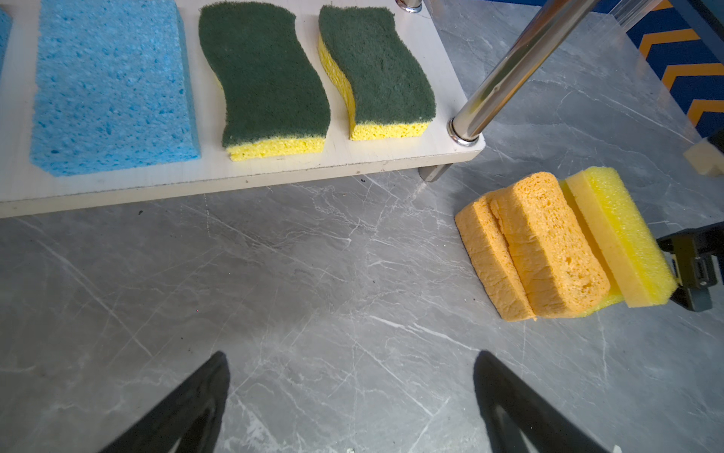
False or true: from the camera, it is false that the blue sponge at [114, 118] is left of the green sponge at [277, 106]?
=> false
A gripper sweeps horizontally across the image from the right edge to the left edge. Which does it pass first, the blue sponge at [114, 118] or the green sponge at [277, 106]?
=> the green sponge
